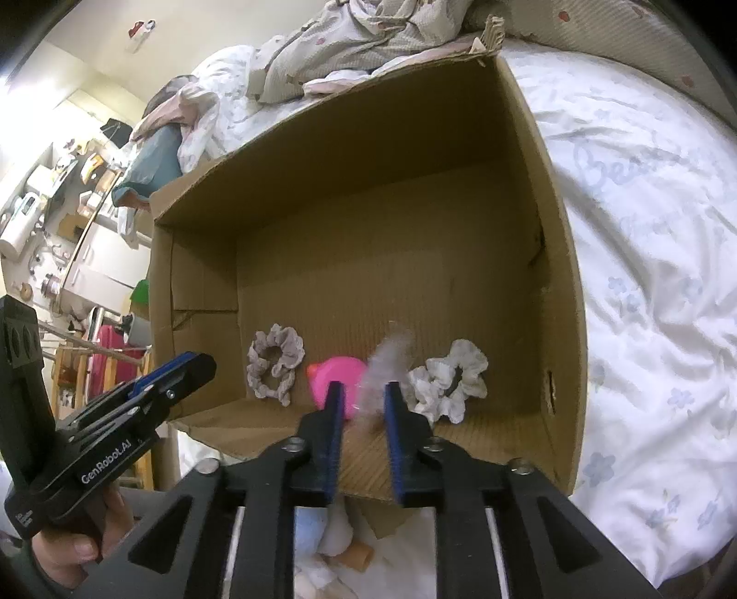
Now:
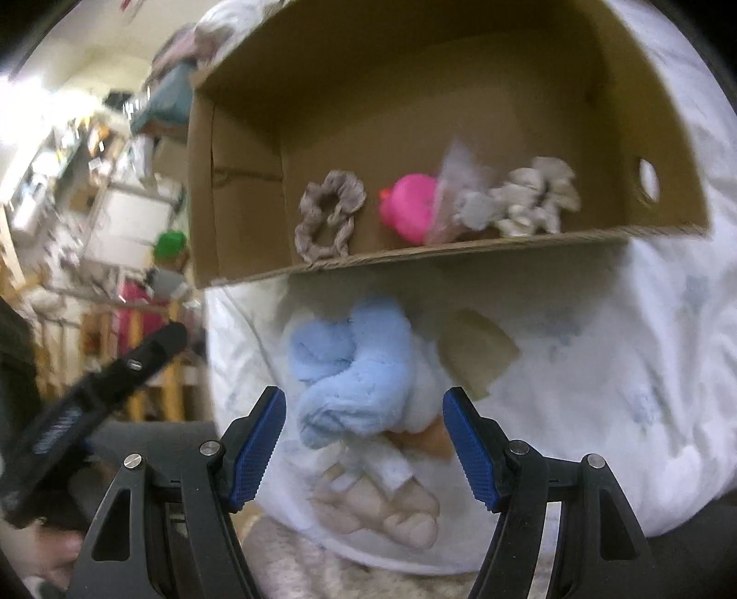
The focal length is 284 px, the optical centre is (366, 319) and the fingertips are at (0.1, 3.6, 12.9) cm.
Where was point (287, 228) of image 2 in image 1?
[241, 361]
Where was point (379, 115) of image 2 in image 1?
[320, 271]
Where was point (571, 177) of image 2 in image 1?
[482, 369]
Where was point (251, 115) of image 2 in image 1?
[208, 245]
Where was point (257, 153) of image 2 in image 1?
[214, 287]
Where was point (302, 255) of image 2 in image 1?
[254, 390]
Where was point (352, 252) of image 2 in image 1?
[293, 399]
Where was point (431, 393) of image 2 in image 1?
[342, 535]
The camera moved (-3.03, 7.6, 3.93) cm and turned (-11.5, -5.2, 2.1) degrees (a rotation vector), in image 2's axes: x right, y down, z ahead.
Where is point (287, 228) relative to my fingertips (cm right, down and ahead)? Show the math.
In image 1: (241, 361)
Lens distortion: too large to triangulate
Estimated depth: about 25.1 cm
Right of the camera: about -7.5 cm
Down from the camera: about -8.6 cm
Offset = (right, down, depth) - fingertips = (-7.5, -8.6, 25.1) - (0.1, 3.6, 12.9) = (-7.6, -12.2, 12.2) cm
Between the fingers? no
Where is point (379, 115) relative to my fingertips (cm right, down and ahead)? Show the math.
In image 1: (320, 271)
Lens distortion: too large to triangulate
Estimated depth: about 18.2 cm
Right of the camera: about 1.0 cm
Down from the camera: about -16.1 cm
Offset = (right, down, depth) - fingertips = (1.0, -16.1, 18.2) - (0.1, 3.6, 12.9) = (0.9, -19.7, 5.3) cm
Between the fingers? no
